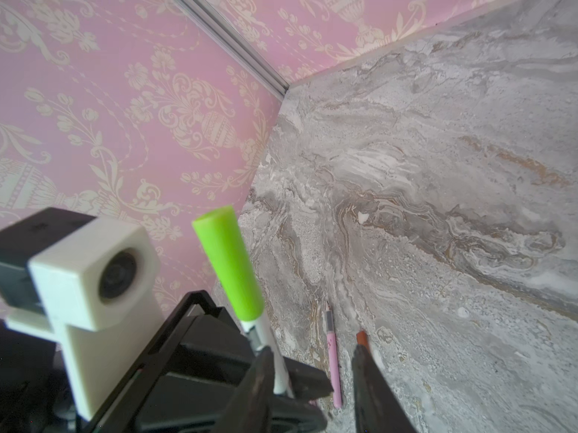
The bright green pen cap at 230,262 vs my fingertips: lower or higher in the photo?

higher

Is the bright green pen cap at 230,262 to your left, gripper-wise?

yes

